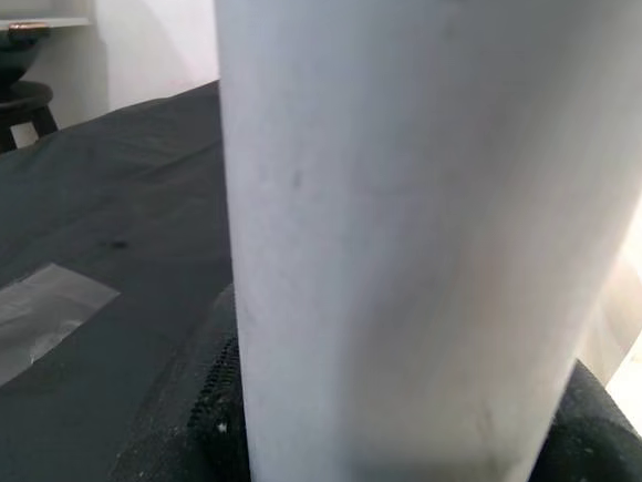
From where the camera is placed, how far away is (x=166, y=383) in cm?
6.6

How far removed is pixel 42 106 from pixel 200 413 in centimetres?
95.6

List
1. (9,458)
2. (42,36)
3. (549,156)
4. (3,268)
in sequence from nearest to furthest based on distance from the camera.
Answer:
(549,156)
(9,458)
(3,268)
(42,36)

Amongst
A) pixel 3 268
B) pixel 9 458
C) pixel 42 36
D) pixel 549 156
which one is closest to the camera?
pixel 549 156

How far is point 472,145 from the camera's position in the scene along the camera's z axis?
0.04 meters

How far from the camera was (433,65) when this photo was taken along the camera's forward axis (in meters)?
0.04

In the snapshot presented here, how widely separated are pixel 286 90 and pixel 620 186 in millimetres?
38

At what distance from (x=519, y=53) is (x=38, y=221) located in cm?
40.1

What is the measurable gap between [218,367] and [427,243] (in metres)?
0.04

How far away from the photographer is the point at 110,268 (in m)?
0.31

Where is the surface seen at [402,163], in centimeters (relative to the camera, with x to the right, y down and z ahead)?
(0.8, -0.8, 4.6)

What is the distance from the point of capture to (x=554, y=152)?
45mm

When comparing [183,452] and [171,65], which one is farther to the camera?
[171,65]

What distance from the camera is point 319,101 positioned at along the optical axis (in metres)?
0.05

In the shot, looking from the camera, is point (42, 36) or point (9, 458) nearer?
point (9, 458)

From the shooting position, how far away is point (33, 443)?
7.64 inches

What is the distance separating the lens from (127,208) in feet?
1.28

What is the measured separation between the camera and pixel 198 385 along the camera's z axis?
0.06 metres

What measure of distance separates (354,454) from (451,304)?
0.02m

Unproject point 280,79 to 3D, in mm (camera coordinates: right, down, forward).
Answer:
(-4, -17, 47)

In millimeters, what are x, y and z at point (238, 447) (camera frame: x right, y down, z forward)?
(-11, 28, 61)

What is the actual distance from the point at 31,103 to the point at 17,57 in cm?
7.9

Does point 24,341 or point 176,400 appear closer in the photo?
point 176,400
